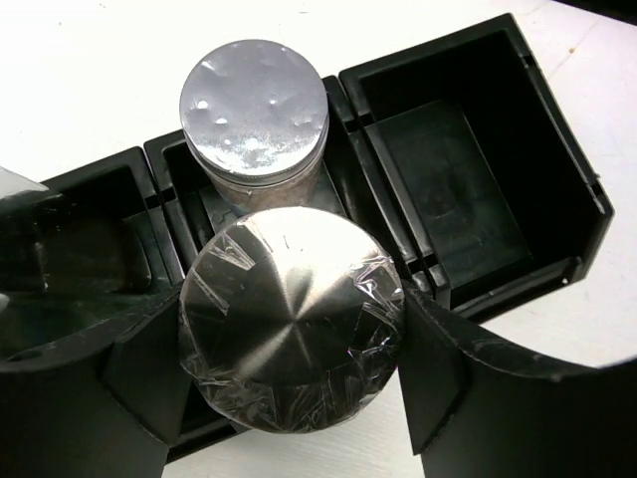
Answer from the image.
camera-nearest of the black tray and the silver-capped shaker ... silver-capped shaker
the silver-capped shaker width (real) (millimeters) ... 67
